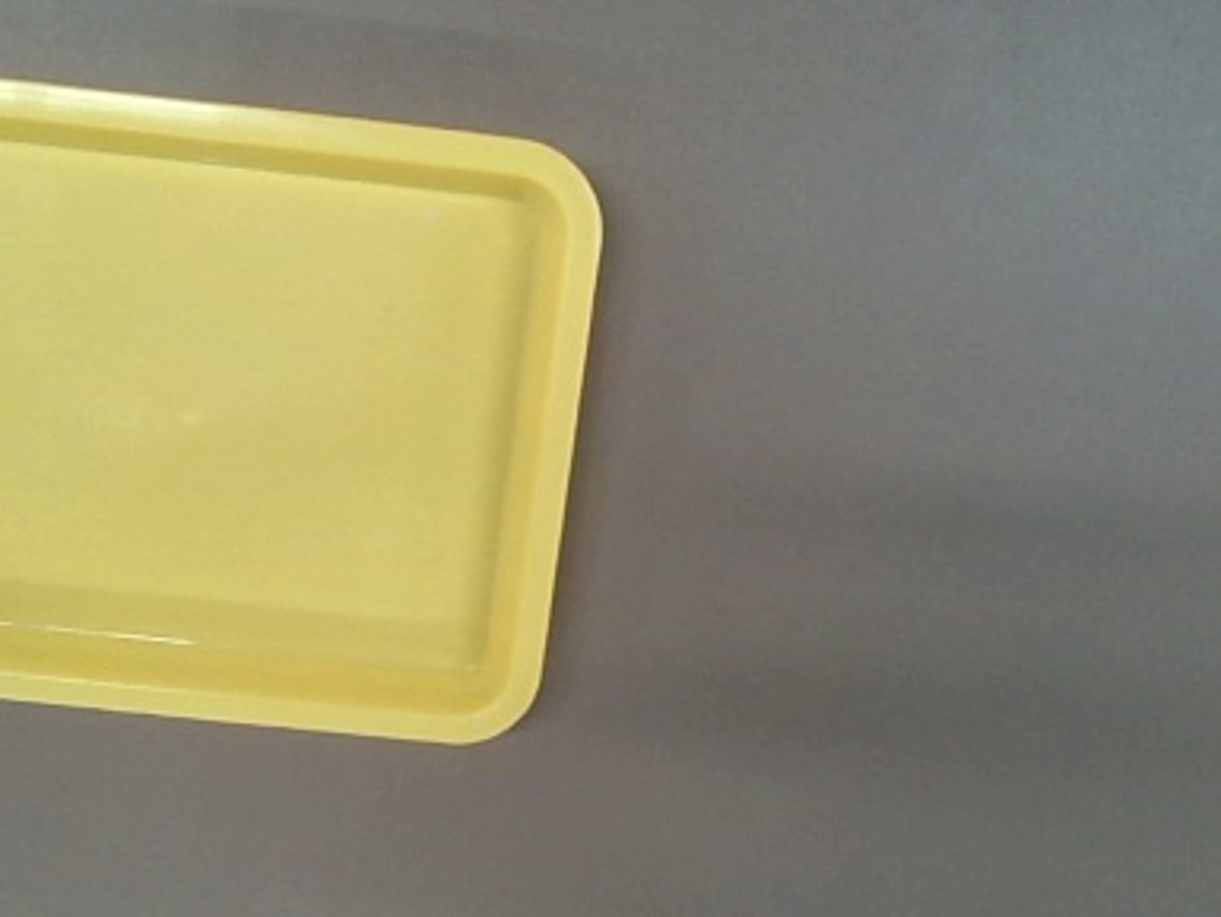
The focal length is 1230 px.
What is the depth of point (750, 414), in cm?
54.4
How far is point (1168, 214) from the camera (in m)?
0.520
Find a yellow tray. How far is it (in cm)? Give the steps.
Position in the image: (182, 442)
Endpoints: (129, 711), (197, 102)
Span in pixels = √((197 - 129)² + (711 - 102)²) = 613 px
Real span ≈ 26.6 cm
Depth = focal length × real span / span in pixels = 1230 × 26.6 / 613 = 53.4 cm
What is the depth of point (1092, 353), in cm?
53.7
